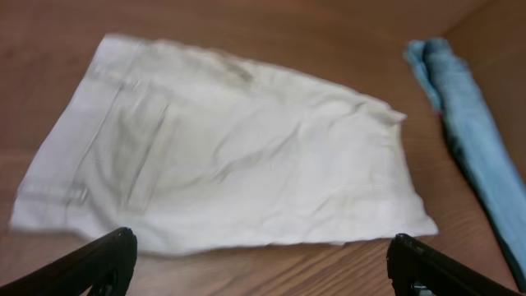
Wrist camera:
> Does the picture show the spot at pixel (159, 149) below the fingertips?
no
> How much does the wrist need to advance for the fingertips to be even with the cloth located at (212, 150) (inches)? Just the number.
8.6
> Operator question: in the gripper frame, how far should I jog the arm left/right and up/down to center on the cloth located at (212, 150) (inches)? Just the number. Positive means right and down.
(-2.4, 2.9)
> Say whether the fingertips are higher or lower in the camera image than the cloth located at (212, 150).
lower
